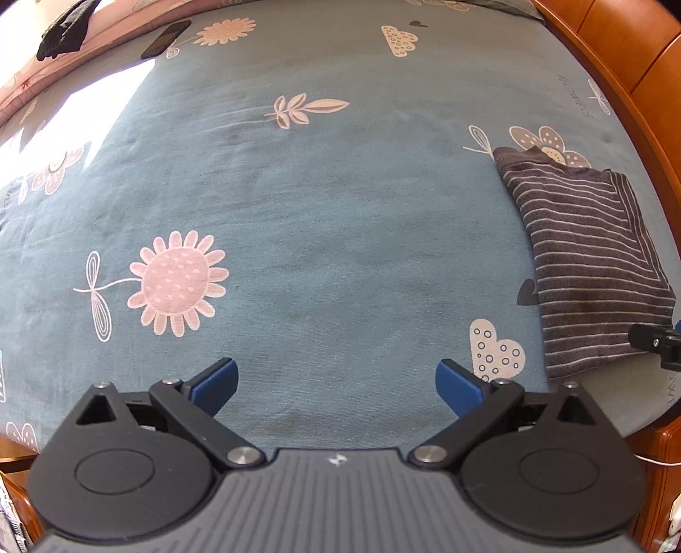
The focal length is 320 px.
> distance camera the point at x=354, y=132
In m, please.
0.405 m, roughly.
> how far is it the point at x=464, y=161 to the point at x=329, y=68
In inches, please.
approx 11.1 in
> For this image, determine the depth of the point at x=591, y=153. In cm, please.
39.4 cm from the camera.
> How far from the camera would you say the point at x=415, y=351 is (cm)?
It's 32.1 cm away.
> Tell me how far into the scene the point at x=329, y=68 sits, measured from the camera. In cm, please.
Its depth is about 44.9 cm.
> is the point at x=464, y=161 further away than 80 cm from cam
no
